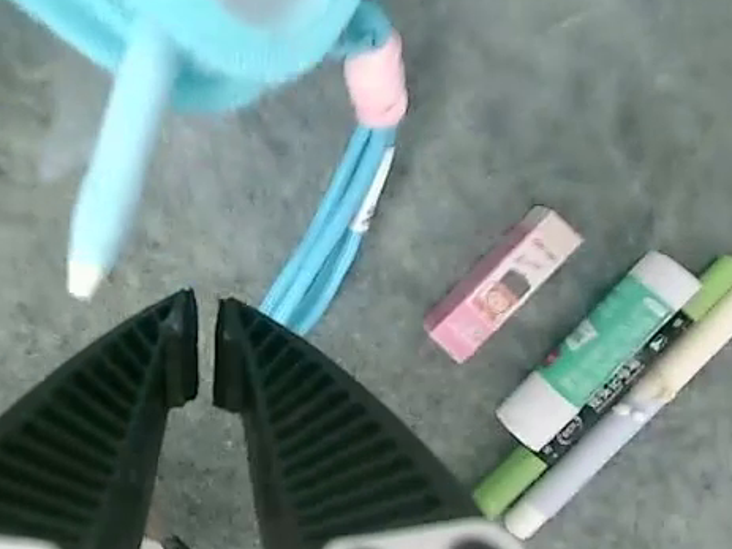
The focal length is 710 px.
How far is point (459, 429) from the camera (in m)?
0.271
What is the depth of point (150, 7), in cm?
13.1
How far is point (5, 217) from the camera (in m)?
0.241
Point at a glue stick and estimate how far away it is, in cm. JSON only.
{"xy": [660, 283], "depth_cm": 24.4}
